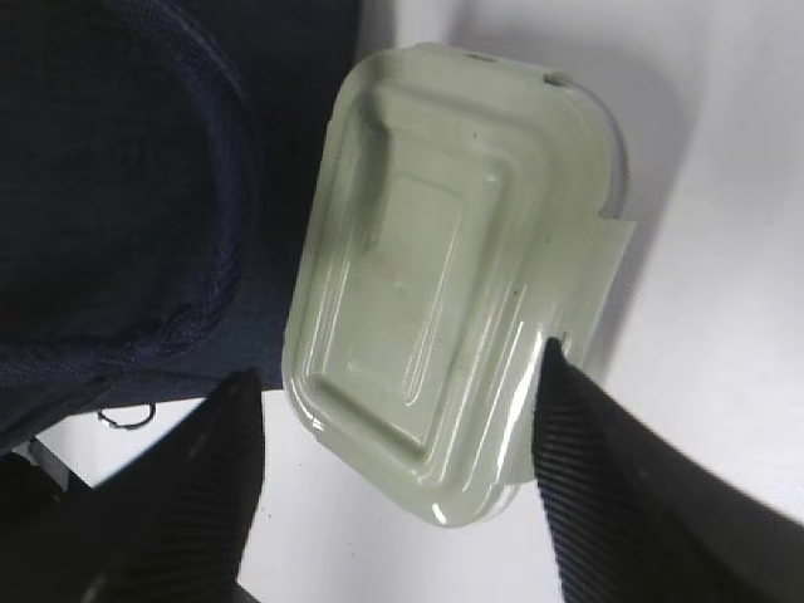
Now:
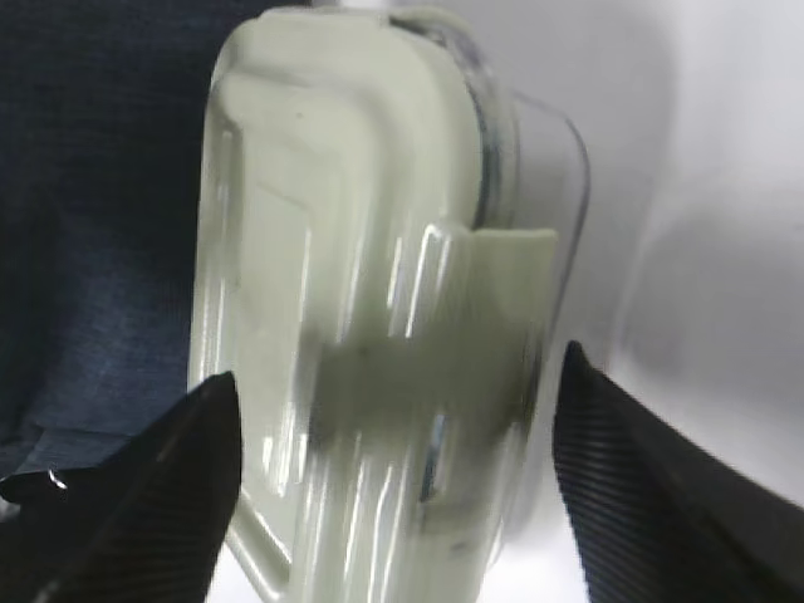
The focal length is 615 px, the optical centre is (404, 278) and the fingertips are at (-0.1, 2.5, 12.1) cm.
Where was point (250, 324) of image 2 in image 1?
[384, 277]
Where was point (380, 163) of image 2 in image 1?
[545, 175]
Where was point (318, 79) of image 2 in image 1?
[487, 112]
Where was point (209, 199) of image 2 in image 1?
[340, 179]
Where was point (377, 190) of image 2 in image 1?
[540, 192]
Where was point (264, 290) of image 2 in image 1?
[402, 253]
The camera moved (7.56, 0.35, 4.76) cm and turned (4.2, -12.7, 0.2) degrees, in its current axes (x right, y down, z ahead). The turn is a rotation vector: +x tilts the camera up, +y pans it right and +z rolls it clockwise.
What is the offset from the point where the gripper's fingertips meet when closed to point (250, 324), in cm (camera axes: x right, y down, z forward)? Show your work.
Same point in image 1: (384, 277)
Lens distortion: small
Corrected for the turn = (384, 277) rotated by (-4.2, 12.7, -0.2) degrees = (522, 323)
Parallax in x = 522 − 250 = 272 px
Pixels from centre = 522 − 404 = 118 px
Depth = (focal length × move right − pixels from centre × move ahead) / parallax = (615 × 7.56 − 118 × 4.76) / 272 = (4649.4 − 561.68) / 272 = 4087.72 / 272 = 15.0 cm
Right of the camera = (x − centre x) × depth / focal length = (250 − 404) × 15.0 / 615 = -3.8 cm
Down from the camera = (y − centre y) × depth / focal length = (324 − 278) × 15.0 / 615 = 1.1 cm
Offset = (right, down, depth) − fingertips = (-3.8, 1.1, 15.0) − (-0.1, 2.5, 12.1) = (-3.7, -1.4, 2.9) cm
Would the fingertips close on that exact spot? no
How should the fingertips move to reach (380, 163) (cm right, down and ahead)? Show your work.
Same point in image 1: (545, 175)
Lens distortion: small
Corrected for the turn = (545, 175) rotated by (-4.2, 12.7, -0.2) degrees = (696, 214)
Parallax in x = 696 − 380 = 316 px
Pixels from centre = 696 − 404 = 292 px
Depth = (focal length × move right − pixels from centre × move ahead) / parallax = (615 × 7.56 − 292 × 4.76) / 316 = (4649.4 − 1389.92) / 316 = 3259.48 / 316 = 10.3 cm
Right of the camera = (x − centre x) × depth / focal length = (380 − 404) × 10.3 / 615 = -0.4 cm
Down from the camera = (y − centre y) × depth / focal length = (163 − 278) × 10.3 / 615 = -1.9 cm
Offset = (right, down, depth) − fingertips = (-0.4, -1.9, 10.3) − (-0.1, 2.5, 12.1) = (-0.3, -4.4, -1.8) cm
Would the fingertips close on that exact spot? no
